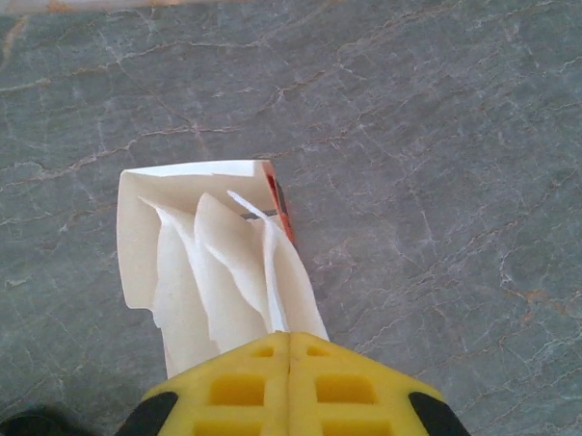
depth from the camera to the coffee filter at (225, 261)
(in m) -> around 0.128 meters
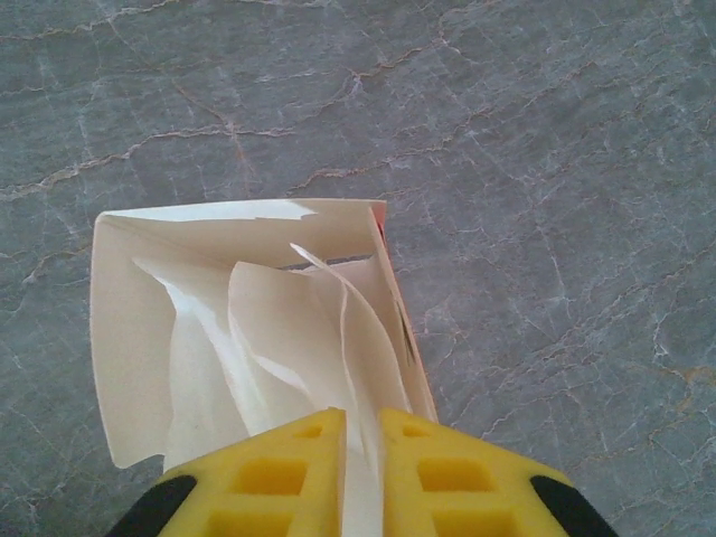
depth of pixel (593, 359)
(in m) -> around 0.221 meters
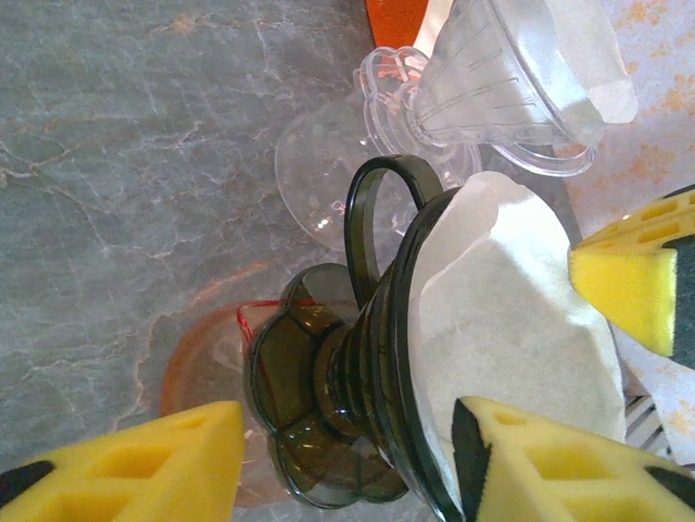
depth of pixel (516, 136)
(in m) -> around 0.189 meters
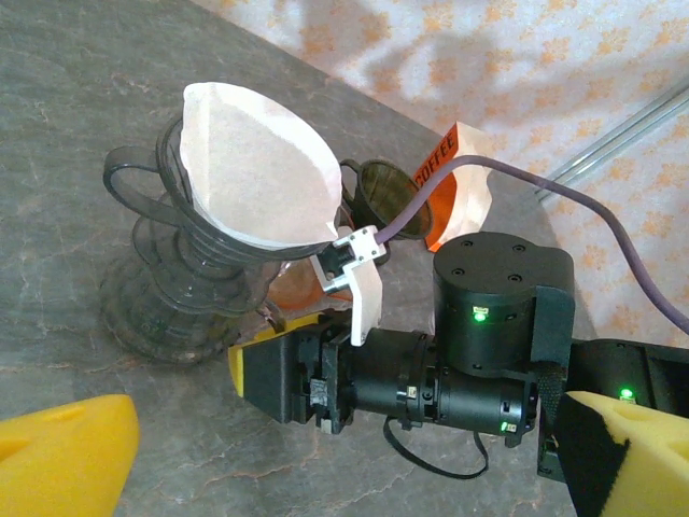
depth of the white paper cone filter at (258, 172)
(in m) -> around 0.217 meters
